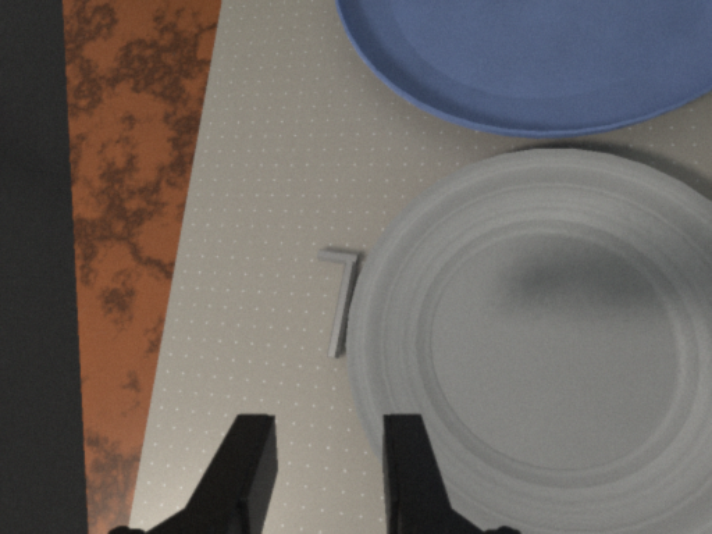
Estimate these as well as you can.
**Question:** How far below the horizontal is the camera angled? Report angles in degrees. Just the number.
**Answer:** 73

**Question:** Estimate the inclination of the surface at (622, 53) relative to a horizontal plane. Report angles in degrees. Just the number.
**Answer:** 0

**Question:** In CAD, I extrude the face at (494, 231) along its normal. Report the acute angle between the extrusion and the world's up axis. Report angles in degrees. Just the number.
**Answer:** 21

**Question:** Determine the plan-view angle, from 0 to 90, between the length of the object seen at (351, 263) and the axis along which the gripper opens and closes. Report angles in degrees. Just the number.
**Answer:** 79

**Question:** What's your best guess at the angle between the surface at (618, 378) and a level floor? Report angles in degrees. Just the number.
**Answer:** 0

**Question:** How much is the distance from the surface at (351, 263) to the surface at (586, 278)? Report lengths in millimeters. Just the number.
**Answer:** 129

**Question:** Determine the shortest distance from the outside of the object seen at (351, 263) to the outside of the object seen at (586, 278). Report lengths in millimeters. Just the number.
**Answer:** 13

